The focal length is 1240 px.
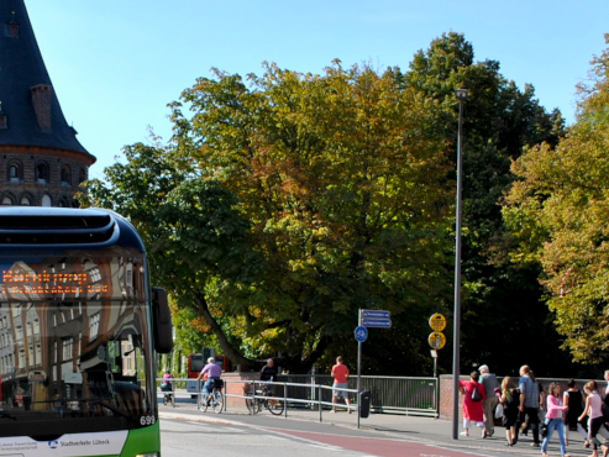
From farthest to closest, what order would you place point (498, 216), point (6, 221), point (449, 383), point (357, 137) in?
point (498, 216) > point (357, 137) > point (449, 383) > point (6, 221)

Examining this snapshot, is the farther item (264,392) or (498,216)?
(498,216)

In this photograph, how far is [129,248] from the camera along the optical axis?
11940mm

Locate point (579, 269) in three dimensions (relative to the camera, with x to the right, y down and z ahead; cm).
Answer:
(801, 125, 3750)

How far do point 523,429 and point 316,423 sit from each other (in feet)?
23.6

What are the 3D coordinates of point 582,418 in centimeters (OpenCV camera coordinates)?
(661, 456, 3040)

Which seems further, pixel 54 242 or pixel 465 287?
pixel 465 287

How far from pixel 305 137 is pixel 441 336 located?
17241mm

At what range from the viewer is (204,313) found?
168 ft

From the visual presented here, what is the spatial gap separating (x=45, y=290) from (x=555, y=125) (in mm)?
55357

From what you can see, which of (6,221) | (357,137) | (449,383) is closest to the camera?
(6,221)

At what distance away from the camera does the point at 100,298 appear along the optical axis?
11610mm

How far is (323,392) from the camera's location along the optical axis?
39.9 metres

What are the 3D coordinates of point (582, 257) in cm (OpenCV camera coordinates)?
(786, 86, 3650)

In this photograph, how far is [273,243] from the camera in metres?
48.4

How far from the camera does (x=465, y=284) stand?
52782 mm

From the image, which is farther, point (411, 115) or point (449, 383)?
point (411, 115)

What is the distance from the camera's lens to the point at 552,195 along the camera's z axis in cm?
4019

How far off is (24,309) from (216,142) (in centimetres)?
3933

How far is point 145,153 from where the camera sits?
49297 millimetres

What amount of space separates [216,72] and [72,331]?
40030 millimetres

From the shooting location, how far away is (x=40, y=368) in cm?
1115

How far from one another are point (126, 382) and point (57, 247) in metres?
1.44
